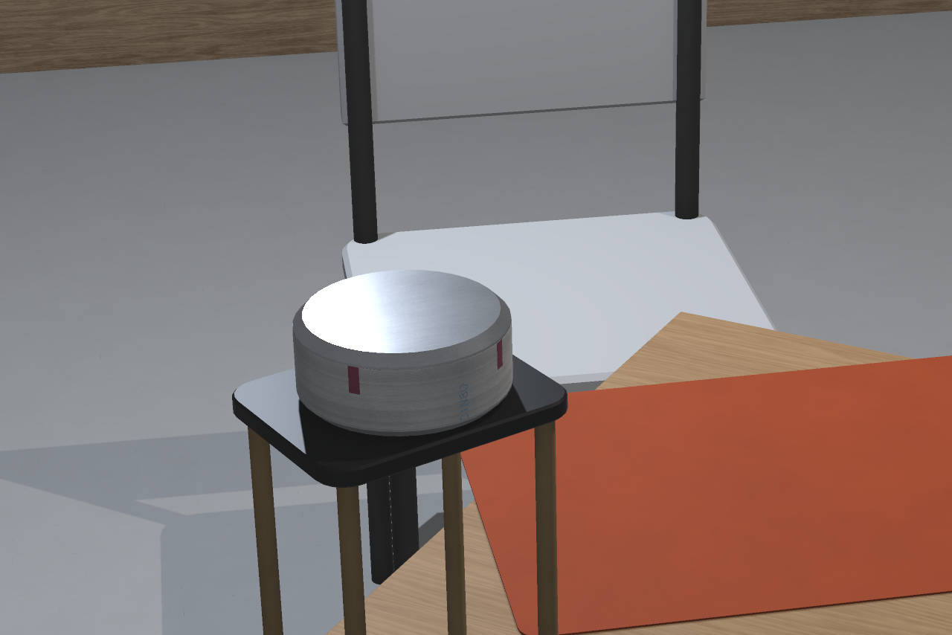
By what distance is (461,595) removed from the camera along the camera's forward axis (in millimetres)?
1023

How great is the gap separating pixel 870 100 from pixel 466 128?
0.77 meters

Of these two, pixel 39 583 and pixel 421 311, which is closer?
pixel 421 311

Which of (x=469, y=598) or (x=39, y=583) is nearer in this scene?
(x=469, y=598)

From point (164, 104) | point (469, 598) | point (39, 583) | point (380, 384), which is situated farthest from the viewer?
point (164, 104)

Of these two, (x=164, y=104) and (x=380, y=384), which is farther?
(x=164, y=104)

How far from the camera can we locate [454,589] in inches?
40.18

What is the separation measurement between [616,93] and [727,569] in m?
1.46

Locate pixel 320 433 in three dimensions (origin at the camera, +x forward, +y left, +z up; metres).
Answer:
(0.894, 0.059, -0.044)

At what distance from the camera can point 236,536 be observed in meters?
3.03

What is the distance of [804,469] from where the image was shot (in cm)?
139.5

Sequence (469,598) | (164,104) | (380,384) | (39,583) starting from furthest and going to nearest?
(164,104), (39,583), (469,598), (380,384)

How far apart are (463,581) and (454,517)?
0.03m

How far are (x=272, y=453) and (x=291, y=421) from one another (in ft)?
7.69

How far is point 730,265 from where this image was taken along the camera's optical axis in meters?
2.64

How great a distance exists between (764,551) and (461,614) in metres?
0.33

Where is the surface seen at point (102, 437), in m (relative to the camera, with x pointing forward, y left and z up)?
(3.290, 0.523, -0.168)

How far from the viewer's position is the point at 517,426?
90.5 cm

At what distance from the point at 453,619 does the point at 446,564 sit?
27 mm

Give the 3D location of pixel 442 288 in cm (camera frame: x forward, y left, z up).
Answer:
(92.7, 1.3, 1.1)

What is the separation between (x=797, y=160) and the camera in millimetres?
4184

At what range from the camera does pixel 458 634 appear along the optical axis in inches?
40.57

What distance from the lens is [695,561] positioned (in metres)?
1.30
